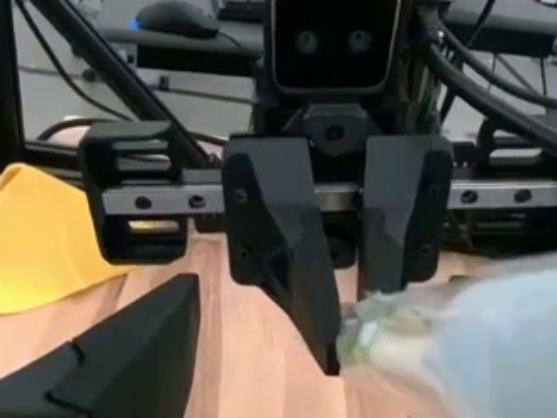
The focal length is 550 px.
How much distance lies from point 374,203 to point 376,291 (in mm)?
34

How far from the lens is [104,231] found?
0.213m

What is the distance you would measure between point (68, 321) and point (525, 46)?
2.779 feet

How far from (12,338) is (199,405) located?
0.143 meters

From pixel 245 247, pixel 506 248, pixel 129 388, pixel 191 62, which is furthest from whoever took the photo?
pixel 191 62

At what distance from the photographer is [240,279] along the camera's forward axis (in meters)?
0.205

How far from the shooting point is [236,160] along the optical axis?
183 millimetres

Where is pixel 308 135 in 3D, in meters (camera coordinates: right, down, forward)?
(0.011, -0.027, 0.200)

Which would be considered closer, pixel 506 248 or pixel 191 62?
pixel 506 248

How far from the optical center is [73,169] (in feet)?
1.837

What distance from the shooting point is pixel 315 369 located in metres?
0.409

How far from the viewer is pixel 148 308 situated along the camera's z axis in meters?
0.088

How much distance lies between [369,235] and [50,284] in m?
0.331

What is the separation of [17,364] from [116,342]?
34.7cm

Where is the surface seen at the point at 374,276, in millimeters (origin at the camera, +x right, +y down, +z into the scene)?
(27, 19, 155)

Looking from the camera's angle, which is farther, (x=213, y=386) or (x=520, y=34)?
(x=520, y=34)

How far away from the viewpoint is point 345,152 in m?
0.204

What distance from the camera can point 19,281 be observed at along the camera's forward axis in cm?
41.9

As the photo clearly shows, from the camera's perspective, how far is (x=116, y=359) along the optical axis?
0.070m

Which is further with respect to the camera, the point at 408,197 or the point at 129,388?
the point at 408,197

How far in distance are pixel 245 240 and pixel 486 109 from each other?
97 mm

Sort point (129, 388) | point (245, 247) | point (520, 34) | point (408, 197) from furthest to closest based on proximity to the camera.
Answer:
point (520, 34), point (245, 247), point (408, 197), point (129, 388)

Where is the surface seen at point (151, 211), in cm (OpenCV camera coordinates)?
(-4.8, 0.1, 20.8)
